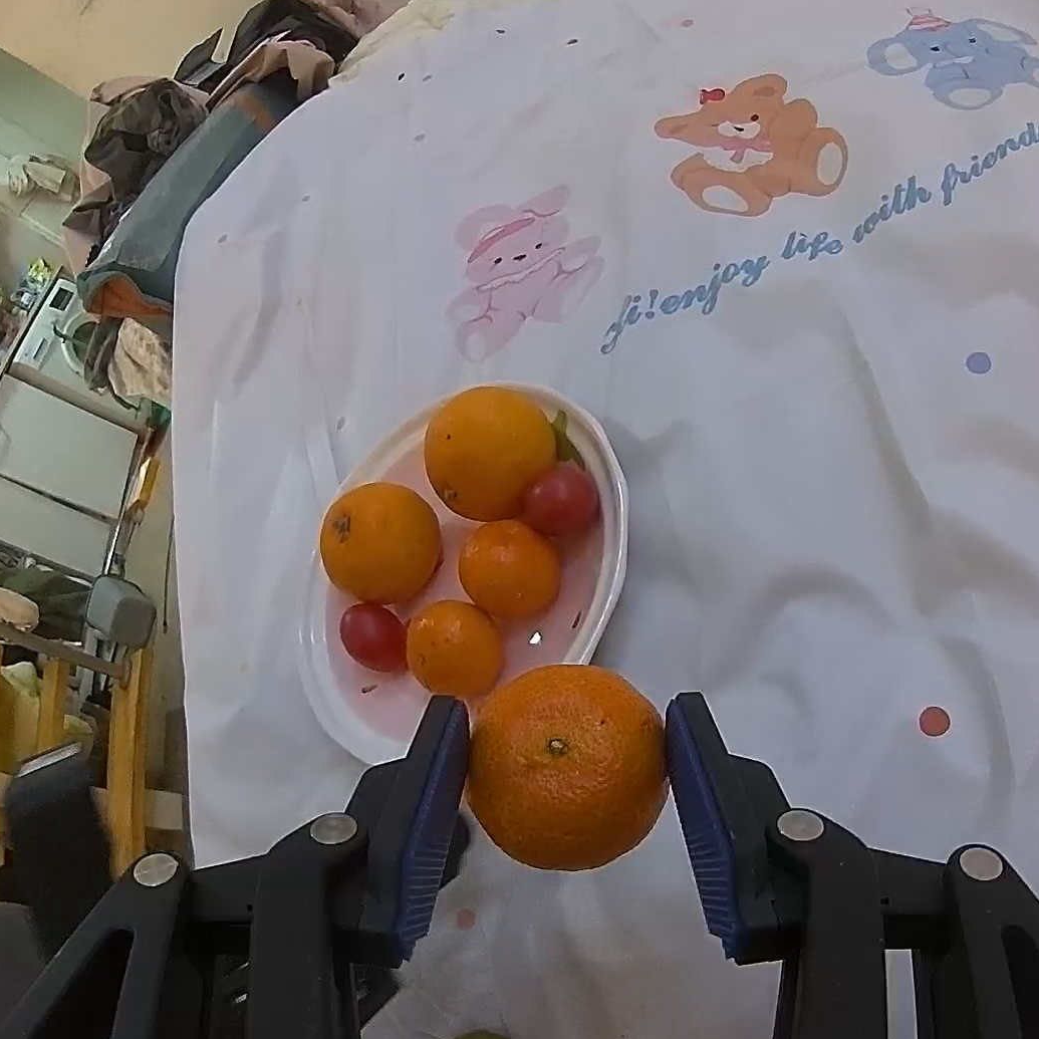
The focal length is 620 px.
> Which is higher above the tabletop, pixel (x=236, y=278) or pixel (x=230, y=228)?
Pixel (x=230, y=228) is higher.
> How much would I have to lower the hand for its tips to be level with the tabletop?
I'd estimate 3.9 inches.
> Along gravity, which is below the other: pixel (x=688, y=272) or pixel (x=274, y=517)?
Pixel (x=688, y=272) is lower.
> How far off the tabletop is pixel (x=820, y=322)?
It's 0.0 inches up.
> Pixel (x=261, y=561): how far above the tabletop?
Its height is 1.0 inches.
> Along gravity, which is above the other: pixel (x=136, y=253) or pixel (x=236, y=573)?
It's pixel (x=136, y=253).
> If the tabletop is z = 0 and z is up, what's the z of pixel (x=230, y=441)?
It's 1.8 inches up.
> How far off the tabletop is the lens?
It's 8.3 inches up.
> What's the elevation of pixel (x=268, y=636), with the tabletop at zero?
Its height is 1.0 inches.
